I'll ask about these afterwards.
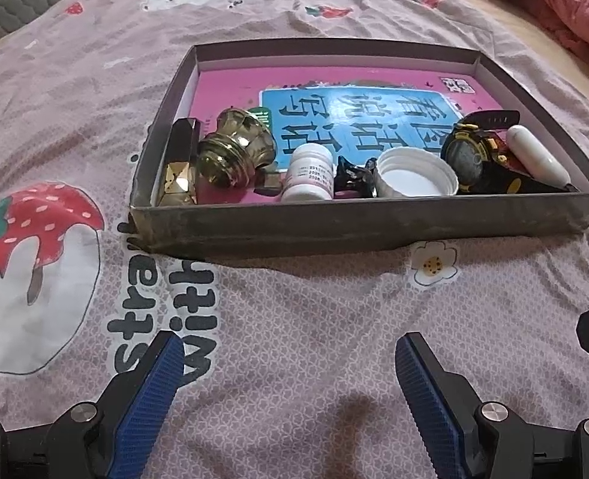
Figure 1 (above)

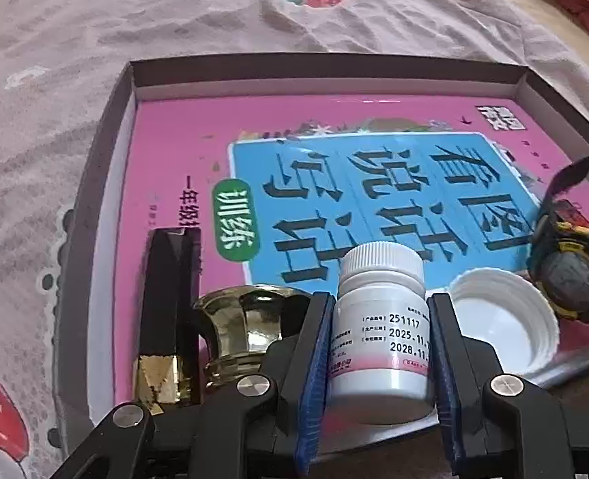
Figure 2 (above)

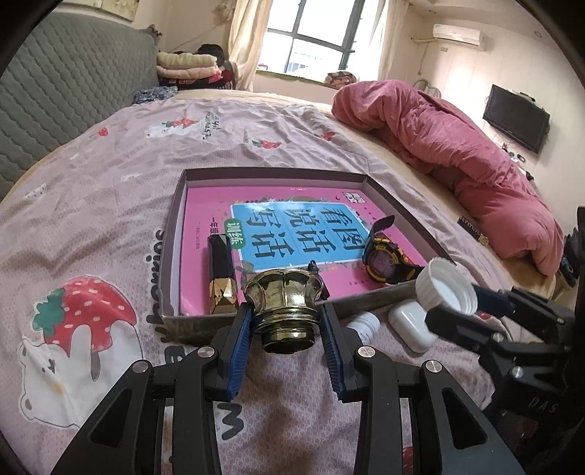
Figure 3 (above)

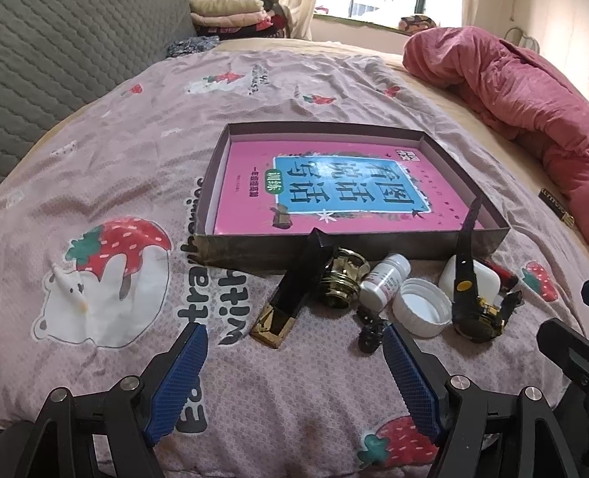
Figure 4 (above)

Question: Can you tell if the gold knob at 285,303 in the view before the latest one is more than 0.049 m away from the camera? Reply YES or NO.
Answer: YES

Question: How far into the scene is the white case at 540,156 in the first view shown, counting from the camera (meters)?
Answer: 0.207 m

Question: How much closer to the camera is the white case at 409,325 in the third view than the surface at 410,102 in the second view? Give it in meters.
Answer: 0.094 m

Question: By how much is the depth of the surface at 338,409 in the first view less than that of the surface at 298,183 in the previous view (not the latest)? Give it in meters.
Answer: 0.197 m

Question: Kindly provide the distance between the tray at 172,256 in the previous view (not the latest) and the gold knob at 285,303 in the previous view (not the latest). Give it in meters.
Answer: 0.126 m

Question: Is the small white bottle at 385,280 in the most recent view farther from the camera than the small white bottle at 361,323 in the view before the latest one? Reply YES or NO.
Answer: YES

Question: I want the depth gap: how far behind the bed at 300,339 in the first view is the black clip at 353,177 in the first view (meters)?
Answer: 0.040 m

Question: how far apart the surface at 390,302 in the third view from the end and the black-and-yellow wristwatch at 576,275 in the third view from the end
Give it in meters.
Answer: 0.100 m

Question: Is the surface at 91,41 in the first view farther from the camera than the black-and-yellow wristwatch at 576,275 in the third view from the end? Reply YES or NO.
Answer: YES

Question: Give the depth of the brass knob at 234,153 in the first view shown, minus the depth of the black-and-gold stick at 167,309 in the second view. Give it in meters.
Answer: 0.058 m

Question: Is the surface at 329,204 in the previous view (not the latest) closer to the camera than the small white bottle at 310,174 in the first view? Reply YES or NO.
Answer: NO

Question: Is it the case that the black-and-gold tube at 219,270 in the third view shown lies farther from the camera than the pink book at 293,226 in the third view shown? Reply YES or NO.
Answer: NO

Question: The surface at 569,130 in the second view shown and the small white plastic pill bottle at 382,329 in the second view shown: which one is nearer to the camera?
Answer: the small white plastic pill bottle at 382,329 in the second view shown

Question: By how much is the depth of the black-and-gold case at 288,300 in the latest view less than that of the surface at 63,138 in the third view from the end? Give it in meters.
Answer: 0.038 m

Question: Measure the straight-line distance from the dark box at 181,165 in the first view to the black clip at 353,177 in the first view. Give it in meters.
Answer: 0.099 m

